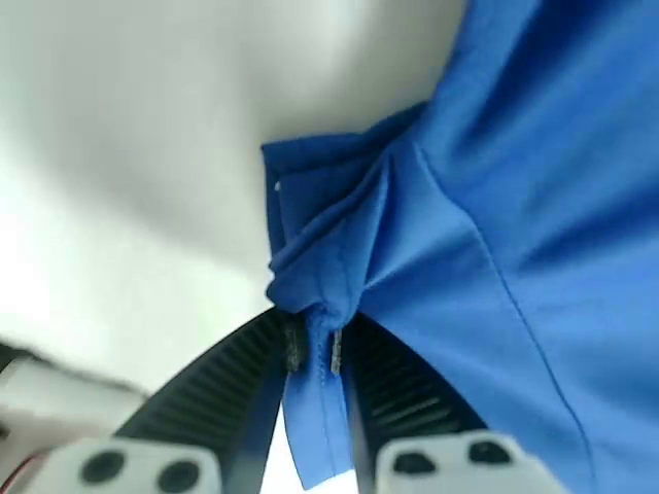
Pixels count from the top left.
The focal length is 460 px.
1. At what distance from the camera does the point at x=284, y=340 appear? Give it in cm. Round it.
11 centimetres
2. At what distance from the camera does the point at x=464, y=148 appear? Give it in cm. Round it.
9 centimetres
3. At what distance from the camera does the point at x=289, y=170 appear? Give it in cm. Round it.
10 centimetres
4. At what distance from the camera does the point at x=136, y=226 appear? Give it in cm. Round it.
12 centimetres
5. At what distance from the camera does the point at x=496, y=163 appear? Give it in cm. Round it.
10 centimetres
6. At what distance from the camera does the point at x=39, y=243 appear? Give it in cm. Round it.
13 centimetres
